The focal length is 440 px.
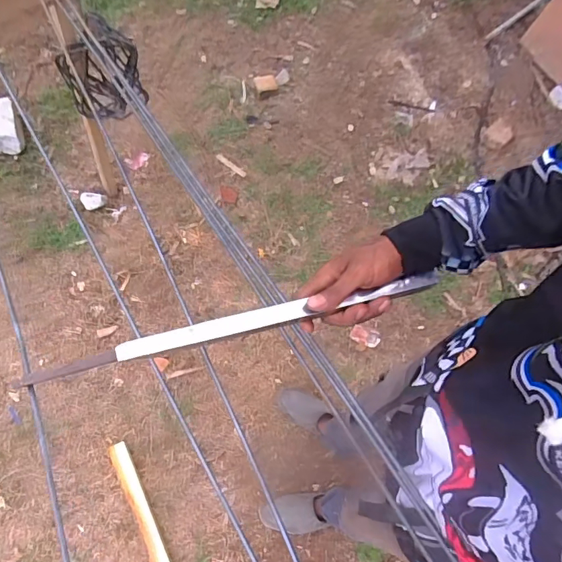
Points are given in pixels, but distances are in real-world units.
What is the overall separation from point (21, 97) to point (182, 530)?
1798mm

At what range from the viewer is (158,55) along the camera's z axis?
203.1cm

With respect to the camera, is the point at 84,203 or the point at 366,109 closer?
the point at 84,203

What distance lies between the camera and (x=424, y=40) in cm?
217.9

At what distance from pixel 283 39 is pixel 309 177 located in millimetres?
741

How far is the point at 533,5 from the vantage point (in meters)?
2.338

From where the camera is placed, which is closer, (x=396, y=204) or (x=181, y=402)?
(x=181, y=402)

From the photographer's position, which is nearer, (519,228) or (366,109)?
(519,228)

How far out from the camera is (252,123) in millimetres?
1907

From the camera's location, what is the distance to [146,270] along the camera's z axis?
1567 millimetres

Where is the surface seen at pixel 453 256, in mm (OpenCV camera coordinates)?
(161, -16, 482)

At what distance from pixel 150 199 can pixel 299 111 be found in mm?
707

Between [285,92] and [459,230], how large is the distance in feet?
5.621

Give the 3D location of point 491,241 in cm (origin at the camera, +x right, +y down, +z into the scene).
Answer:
(19.6, -3.0, 49.1)

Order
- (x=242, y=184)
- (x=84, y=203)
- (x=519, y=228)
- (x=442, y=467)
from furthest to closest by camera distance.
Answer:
(x=242, y=184) > (x=84, y=203) > (x=519, y=228) > (x=442, y=467)

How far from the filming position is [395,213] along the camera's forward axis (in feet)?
5.870

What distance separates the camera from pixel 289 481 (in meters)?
1.231

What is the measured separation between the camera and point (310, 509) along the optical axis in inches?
45.27

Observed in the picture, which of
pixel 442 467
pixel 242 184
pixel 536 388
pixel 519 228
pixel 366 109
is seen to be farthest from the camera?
pixel 366 109

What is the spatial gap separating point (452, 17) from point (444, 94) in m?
0.394

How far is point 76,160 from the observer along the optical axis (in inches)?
68.28

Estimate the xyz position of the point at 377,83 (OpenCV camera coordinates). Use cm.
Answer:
(34.9, -75.5, 208.5)

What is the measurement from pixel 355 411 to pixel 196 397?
889mm
